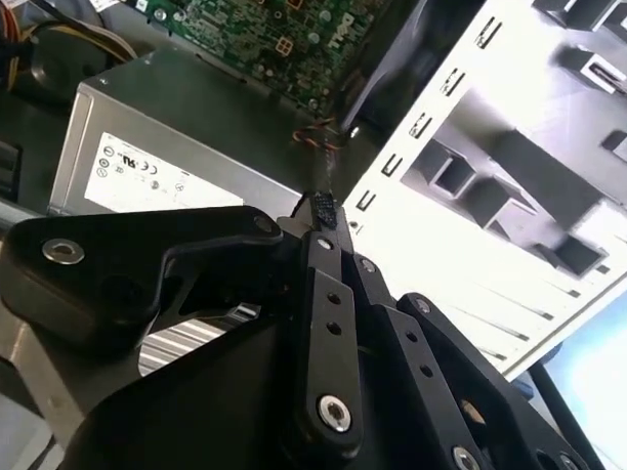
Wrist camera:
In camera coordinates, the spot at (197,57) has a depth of 31.6 cm.
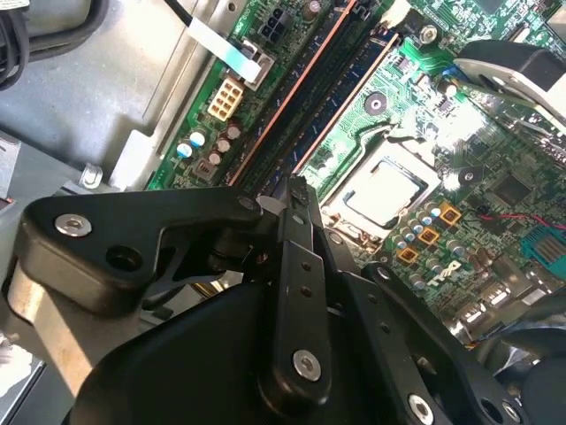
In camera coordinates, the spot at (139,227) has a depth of 7.9 cm.
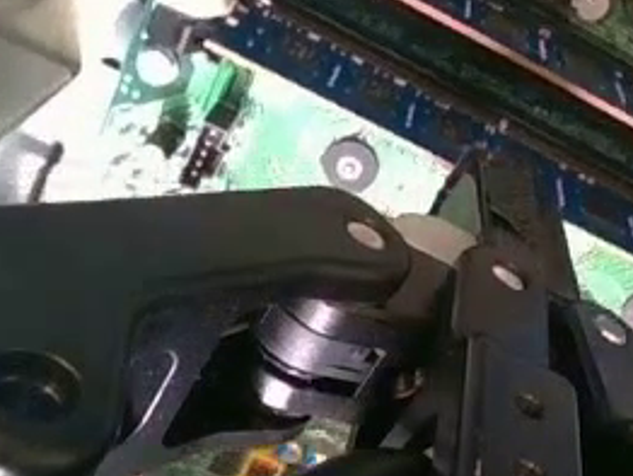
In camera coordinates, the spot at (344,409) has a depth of 11.0 cm.
